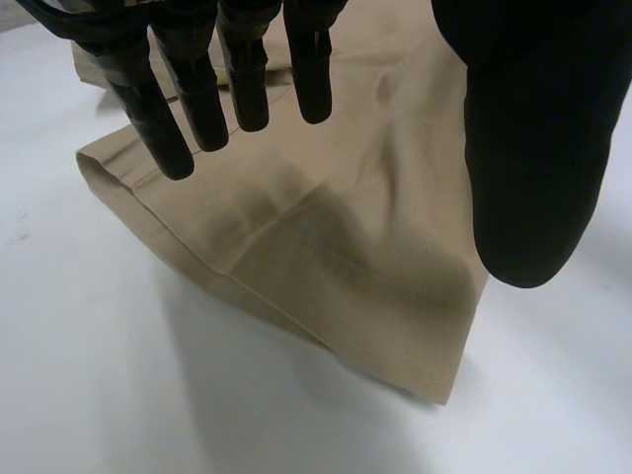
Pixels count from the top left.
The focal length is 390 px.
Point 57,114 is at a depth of 39 cm.
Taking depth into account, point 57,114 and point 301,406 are 38 cm apart.
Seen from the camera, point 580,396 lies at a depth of 18 cm.
